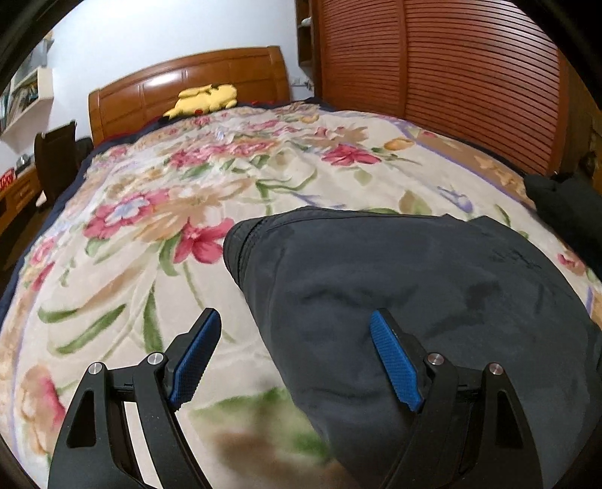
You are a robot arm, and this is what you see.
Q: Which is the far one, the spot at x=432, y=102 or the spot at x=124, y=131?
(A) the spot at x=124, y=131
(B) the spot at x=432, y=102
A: (A) the spot at x=124, y=131
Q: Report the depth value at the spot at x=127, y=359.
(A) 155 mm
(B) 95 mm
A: (A) 155 mm
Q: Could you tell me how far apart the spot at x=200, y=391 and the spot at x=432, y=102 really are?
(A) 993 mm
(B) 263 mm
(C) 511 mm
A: (A) 993 mm
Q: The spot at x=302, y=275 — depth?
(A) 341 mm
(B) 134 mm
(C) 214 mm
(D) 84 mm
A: (B) 134 mm
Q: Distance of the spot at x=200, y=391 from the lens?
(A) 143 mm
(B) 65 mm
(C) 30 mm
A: (A) 143 mm
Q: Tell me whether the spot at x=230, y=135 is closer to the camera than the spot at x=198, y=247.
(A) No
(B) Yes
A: (A) No
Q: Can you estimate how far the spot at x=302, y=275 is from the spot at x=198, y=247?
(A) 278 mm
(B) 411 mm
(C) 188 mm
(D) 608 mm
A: (C) 188 mm
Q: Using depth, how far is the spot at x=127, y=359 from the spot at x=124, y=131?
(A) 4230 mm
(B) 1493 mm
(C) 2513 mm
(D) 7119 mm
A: (B) 1493 mm
